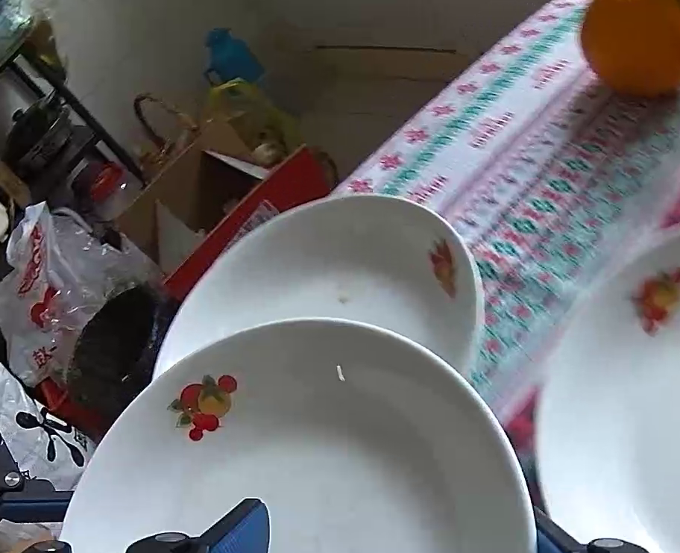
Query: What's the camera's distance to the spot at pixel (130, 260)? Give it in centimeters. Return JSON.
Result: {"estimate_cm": 111.3}
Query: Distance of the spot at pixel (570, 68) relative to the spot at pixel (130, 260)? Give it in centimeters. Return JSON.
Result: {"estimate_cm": 97.2}
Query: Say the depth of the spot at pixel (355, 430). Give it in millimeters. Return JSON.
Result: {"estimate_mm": 167}
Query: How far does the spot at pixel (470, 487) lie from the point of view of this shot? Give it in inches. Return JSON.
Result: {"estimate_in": 5.2}
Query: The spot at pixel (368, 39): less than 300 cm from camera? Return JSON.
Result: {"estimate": true}
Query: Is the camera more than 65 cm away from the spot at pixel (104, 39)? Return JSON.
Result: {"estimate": true}
